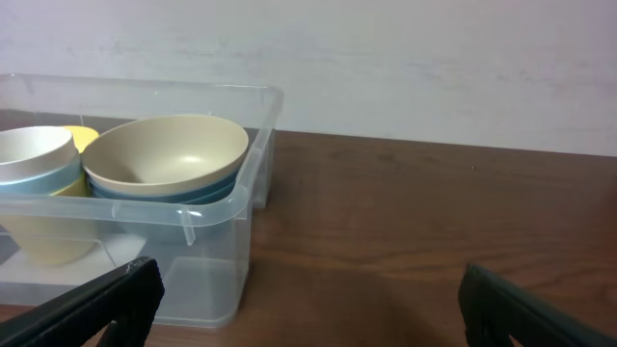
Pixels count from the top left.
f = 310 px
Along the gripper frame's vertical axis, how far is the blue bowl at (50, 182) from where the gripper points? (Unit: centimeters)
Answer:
4.1 cm down
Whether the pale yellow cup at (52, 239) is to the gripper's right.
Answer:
nope
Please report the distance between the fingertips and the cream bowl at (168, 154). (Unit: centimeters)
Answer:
roughly 35.5 cm
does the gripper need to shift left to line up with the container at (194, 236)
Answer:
yep
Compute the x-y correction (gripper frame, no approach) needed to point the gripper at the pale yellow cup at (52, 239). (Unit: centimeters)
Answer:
17.2 cm left and 5.7 cm down
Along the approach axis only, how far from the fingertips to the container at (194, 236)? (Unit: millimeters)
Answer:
roughly 85 mm
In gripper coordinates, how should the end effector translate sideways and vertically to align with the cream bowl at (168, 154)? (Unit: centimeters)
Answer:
17.8 cm left and 7.4 cm down
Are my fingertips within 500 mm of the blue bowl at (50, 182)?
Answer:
yep
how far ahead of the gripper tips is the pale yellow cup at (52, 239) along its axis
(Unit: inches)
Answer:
roughly 3.9 in
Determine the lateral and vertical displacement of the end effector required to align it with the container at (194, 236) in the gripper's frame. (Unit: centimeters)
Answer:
6.8 cm left and 4.4 cm down
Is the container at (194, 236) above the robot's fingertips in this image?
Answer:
yep
